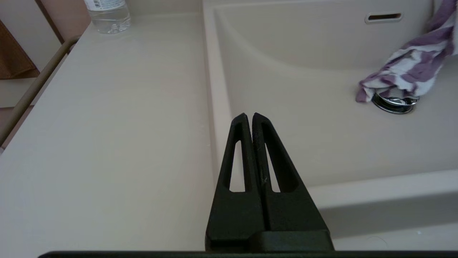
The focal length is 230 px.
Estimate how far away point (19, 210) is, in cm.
21.8
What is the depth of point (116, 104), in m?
0.31
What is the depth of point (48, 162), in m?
0.25
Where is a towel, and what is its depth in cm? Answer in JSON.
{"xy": [404, 79], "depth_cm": 37.4}
